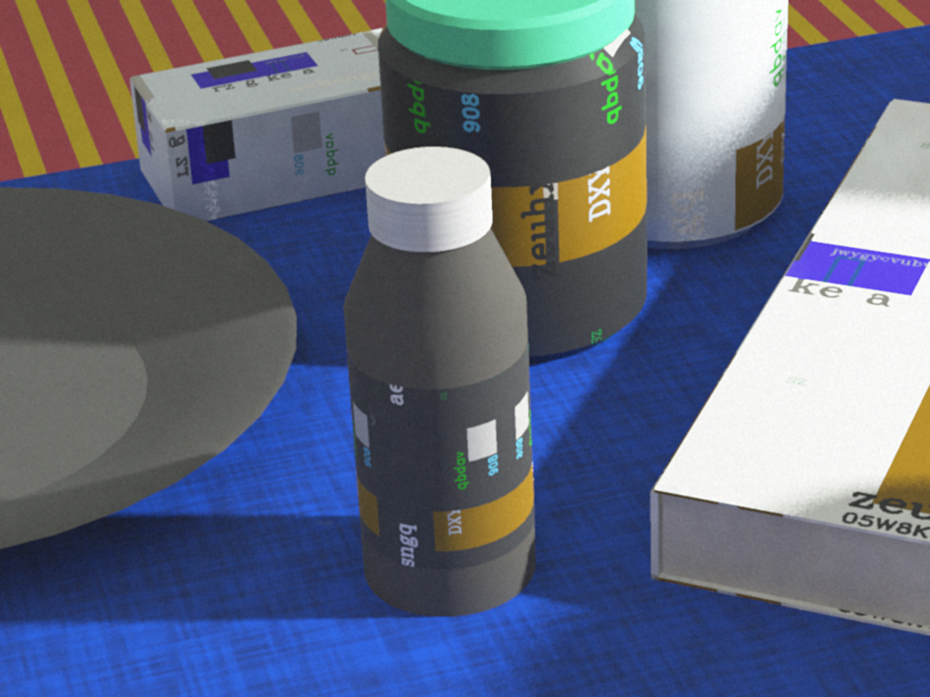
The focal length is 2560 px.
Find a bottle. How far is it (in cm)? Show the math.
Pixel: (440, 391)
Edges: (427, 147), (449, 616)
Size in the image = √((449 − 427)² + (616 − 147)²) = 470 px
Physical size ≈ 12.1 cm
Distance = focal length × physical size ÷ size in the image = 2560 × 12.1 ÷ 470 = 65.9 cm
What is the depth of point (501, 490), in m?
0.643
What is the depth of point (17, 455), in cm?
72.4
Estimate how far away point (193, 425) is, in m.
0.716
